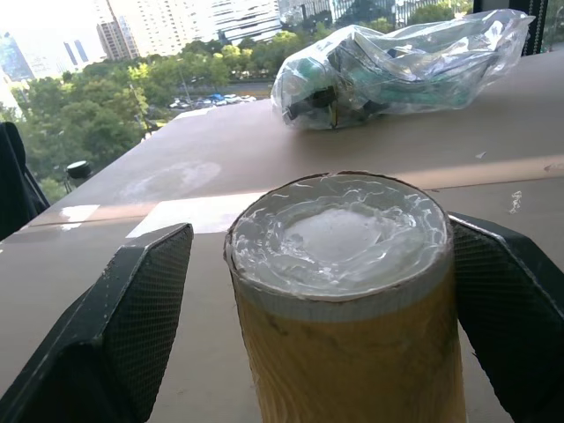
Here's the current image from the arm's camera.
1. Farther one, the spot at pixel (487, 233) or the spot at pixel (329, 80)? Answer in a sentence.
Checking the spot at pixel (487, 233) against the spot at pixel (329, 80), the farther from the camera turns out to be the spot at pixel (329, 80).
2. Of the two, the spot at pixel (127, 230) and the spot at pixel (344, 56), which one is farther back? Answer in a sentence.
Between the spot at pixel (127, 230) and the spot at pixel (344, 56), the one lying at greater depth is the spot at pixel (344, 56).
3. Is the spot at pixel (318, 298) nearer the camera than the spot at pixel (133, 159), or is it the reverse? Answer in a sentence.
From the camera's viewpoint, the closer of the spot at pixel (318, 298) and the spot at pixel (133, 159) is the spot at pixel (318, 298).
